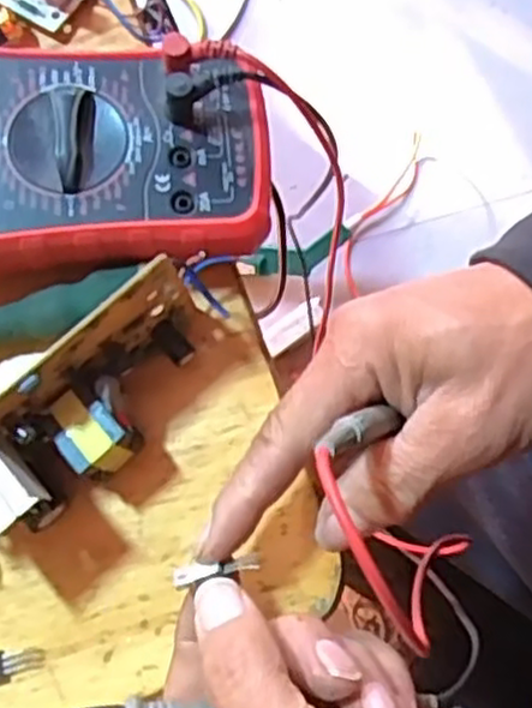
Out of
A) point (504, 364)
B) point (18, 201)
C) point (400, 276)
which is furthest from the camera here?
point (400, 276)

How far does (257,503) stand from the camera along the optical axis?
11.29 inches

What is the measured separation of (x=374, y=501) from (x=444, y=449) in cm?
3.0

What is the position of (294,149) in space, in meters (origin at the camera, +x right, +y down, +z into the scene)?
(0.033, -0.236, 0.937)

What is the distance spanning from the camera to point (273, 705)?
0.831ft

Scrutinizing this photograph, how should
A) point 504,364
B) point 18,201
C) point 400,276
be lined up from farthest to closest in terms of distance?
point 400,276 > point 18,201 > point 504,364

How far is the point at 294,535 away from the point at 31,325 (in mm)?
130

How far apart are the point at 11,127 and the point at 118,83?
44mm

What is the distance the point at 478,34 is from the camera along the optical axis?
957 millimetres

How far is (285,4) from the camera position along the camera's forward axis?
970 mm

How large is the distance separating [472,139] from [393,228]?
144 mm

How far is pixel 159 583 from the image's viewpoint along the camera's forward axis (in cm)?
32.6

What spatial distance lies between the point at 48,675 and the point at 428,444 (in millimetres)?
164

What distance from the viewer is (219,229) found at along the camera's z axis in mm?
313

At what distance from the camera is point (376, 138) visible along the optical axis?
92.5 centimetres

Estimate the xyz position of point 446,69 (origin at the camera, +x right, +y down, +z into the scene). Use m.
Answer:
(0.213, -0.337, 0.946)

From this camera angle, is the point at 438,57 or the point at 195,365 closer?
the point at 195,365

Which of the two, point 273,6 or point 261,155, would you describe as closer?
point 261,155

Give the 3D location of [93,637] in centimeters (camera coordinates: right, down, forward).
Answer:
(-6.3, 10.3, 32.5)

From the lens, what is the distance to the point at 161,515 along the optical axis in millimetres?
330

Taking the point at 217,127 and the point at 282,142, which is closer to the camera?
the point at 217,127

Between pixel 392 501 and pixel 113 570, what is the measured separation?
114mm

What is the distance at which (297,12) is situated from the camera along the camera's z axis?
0.966 m
